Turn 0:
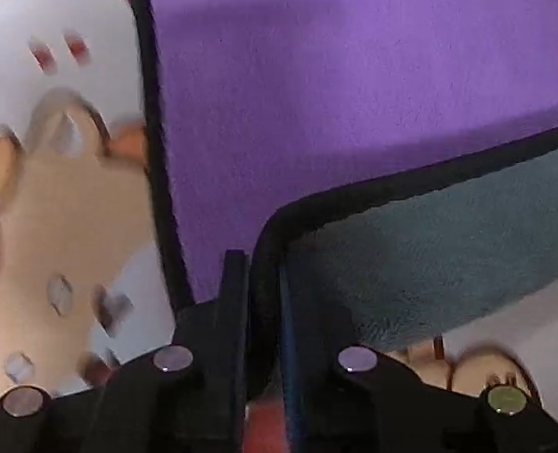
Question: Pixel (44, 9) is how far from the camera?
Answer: 169 millimeters

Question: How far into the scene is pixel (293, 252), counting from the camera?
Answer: 134 millimeters

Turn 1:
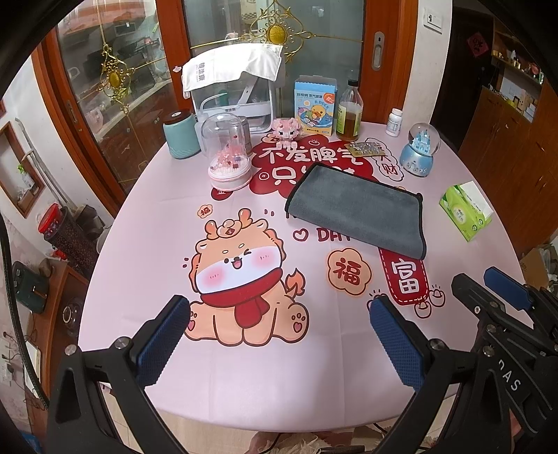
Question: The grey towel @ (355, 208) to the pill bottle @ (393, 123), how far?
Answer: 446 millimeters

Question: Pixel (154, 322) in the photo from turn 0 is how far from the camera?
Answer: 160 millimeters

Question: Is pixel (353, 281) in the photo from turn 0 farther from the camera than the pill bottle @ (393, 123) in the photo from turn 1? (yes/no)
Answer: no

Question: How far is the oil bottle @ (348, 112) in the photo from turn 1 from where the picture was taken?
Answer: 519 millimeters

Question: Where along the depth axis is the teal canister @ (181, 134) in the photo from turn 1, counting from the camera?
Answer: 522 millimeters

